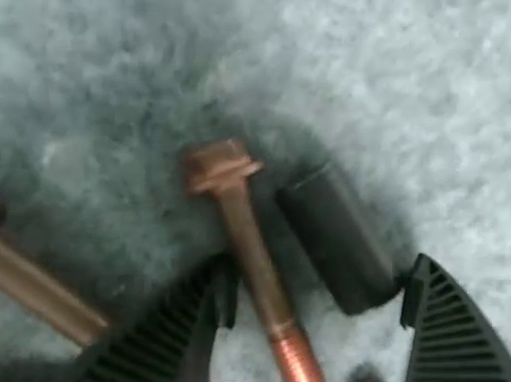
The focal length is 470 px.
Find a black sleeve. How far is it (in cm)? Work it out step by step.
Pixel: (337, 233)
Opposite edges: (305, 177), (378, 306)
Span in the image = sqrt((378 - 305)^2 + (306 - 177)^2) = 148 px
Actual span: about 3.5 cm
Depth = focal length * actual span / span in the image = 470 * 3.5 / 148 = 11.1 cm
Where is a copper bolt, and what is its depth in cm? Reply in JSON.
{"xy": [249, 240], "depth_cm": 10.8}
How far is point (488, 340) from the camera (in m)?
0.090
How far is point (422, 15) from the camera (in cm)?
12.6
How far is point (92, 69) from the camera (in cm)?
11.5
